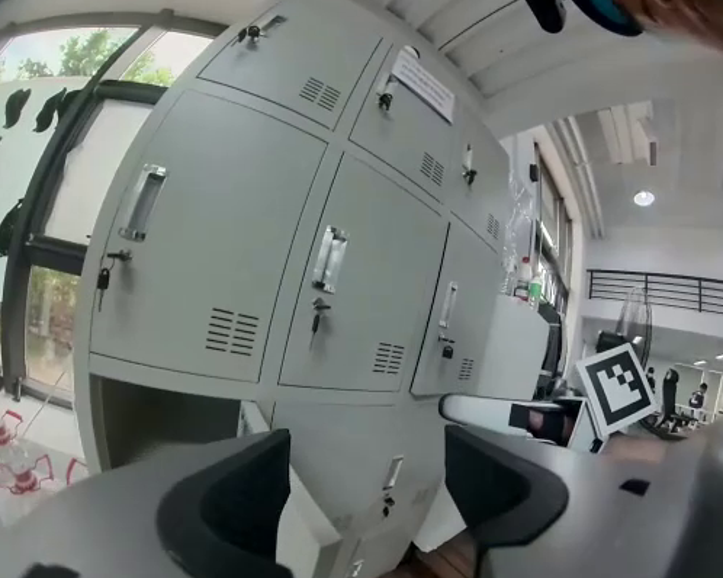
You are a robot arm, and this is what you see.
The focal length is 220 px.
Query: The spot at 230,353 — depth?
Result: approx. 283 mm
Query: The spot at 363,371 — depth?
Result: approx. 395 mm
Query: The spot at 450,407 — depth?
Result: approx. 165 mm
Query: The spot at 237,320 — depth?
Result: approx. 291 mm
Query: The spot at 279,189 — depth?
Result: approx. 320 mm
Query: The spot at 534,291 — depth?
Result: approx. 890 mm
